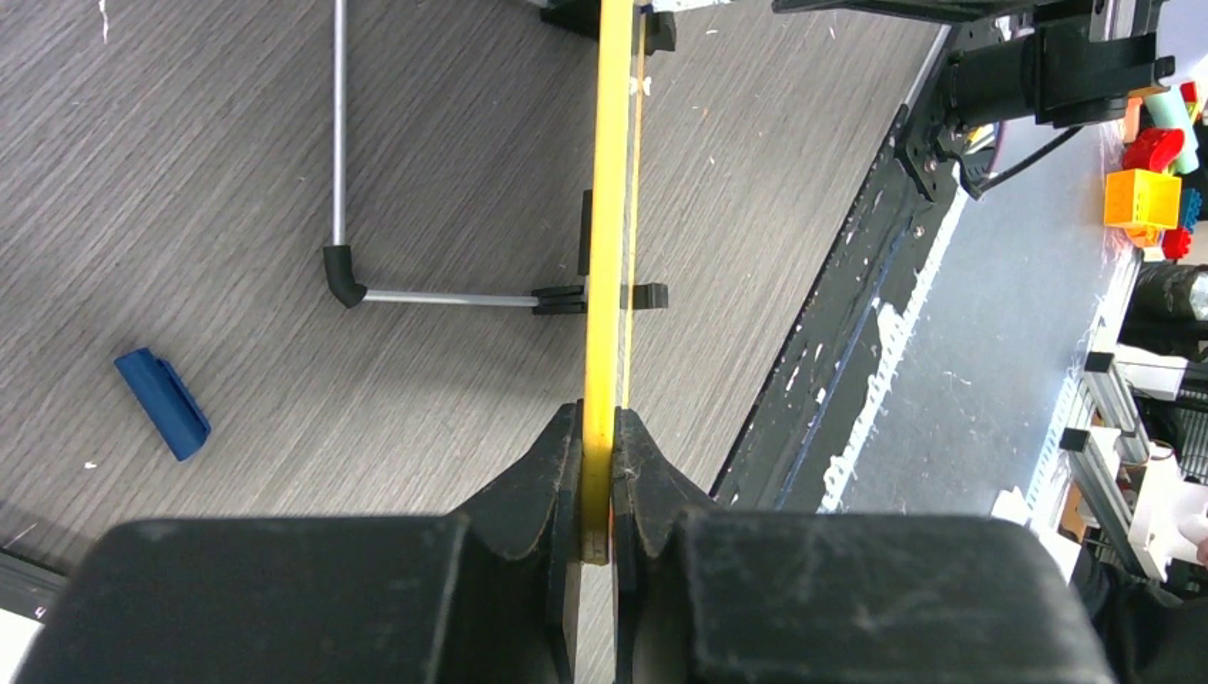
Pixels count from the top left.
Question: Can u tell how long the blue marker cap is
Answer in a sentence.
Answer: The object referred to as the blue marker cap is roughly 4.2 cm long.

